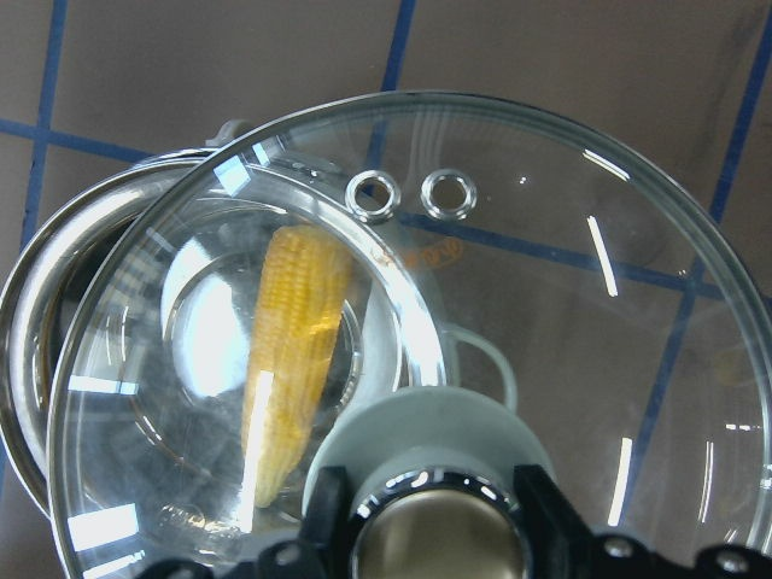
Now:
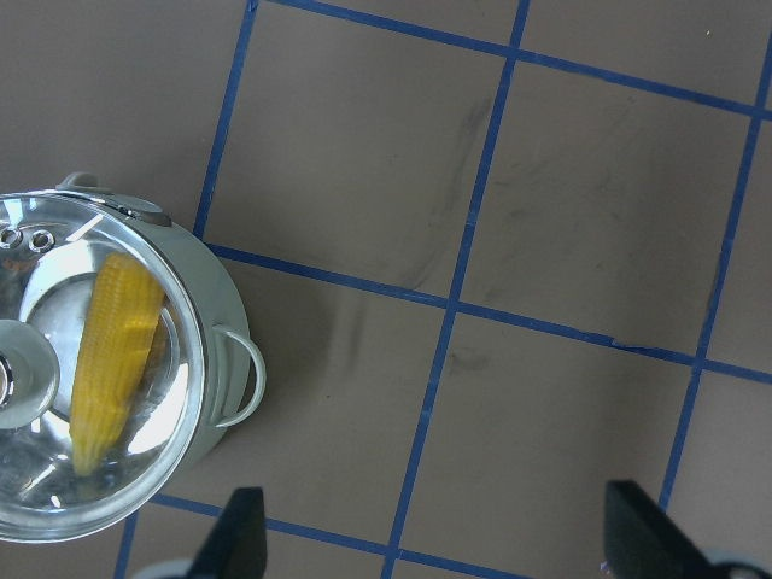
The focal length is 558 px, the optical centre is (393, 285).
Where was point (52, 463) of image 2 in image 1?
[227, 491]
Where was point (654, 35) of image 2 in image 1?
out of view
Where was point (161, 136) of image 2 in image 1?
[317, 67]
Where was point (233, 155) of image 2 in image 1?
[411, 90]
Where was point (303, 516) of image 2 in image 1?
hidden
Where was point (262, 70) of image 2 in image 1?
out of view
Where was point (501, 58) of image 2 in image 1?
out of view
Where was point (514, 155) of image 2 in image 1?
out of view
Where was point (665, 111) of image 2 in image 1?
out of view
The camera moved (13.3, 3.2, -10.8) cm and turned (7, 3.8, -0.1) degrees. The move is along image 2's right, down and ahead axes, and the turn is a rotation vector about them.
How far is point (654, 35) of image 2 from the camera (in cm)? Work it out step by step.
In image 1: out of view, so can't triangulate
Estimated depth: about 51.1 cm
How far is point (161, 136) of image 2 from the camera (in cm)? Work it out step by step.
In image 1: (317, 67)
Lens distortion: small
Without the rotation = (317, 67) rotated by (-7, -3.8, 0.1) degrees = (283, 140)
Parallax in x = 283 - 161 = 122 px
Pixels from centre = 283 - 393 = -110 px
Depth = (focal length * move right - pixels from centre * move ahead) / parallax = (558 * 13.3 - (-110) * (-10.8)) / 122 = (7421.4 - 1188) / 122 = 6233.4 / 122 = 51.1 cm
